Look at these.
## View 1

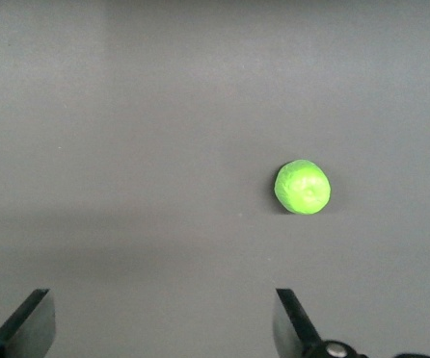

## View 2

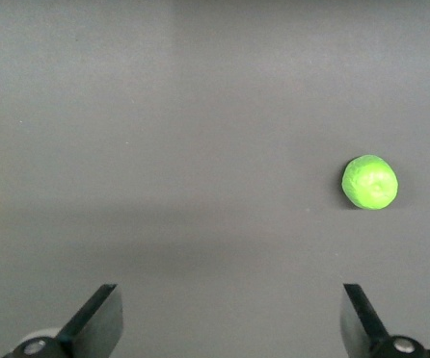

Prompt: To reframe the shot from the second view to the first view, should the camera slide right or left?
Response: right

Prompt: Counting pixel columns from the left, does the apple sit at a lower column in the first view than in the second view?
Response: yes

